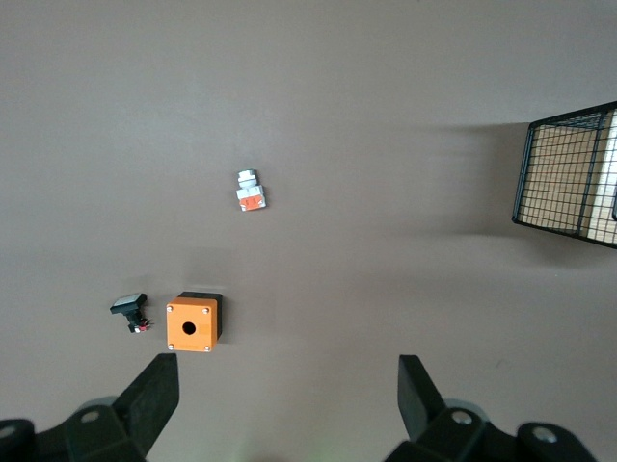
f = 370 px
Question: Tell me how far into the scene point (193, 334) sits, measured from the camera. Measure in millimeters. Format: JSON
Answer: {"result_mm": 590}

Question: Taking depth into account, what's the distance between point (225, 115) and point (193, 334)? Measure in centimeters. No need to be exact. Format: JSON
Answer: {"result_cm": 35}

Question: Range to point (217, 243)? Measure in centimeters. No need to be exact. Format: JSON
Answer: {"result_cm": 63}

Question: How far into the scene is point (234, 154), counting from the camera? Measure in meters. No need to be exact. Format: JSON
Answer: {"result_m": 0.60}

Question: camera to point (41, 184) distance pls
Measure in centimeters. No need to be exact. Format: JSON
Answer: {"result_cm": 62}

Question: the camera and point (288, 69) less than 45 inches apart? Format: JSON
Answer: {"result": true}

